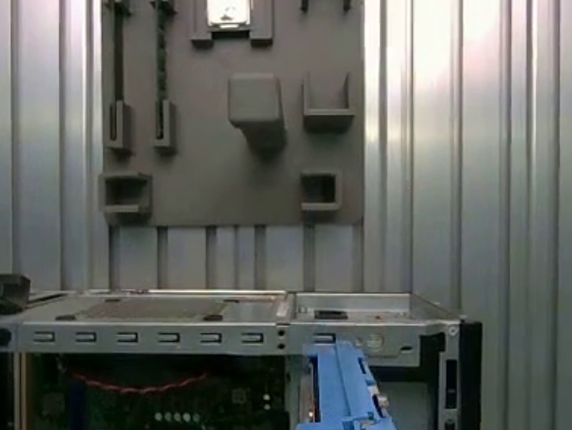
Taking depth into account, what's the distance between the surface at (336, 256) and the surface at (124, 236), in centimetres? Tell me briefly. The surface at (124, 236) lies at a distance from the surface at (336, 256) of about 17.1 centimetres.
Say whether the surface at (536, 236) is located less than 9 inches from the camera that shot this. No
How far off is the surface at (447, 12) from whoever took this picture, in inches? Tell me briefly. The surface at (447, 12) is at a depth of 19.0 inches.
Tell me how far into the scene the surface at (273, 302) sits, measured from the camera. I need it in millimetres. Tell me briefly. The surface at (273, 302) is at a depth of 394 millimetres.
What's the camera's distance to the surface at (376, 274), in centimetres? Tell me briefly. From where the picture was taken, the surface at (376, 274) is about 47.7 centimetres away.
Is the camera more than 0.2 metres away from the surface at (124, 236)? Yes
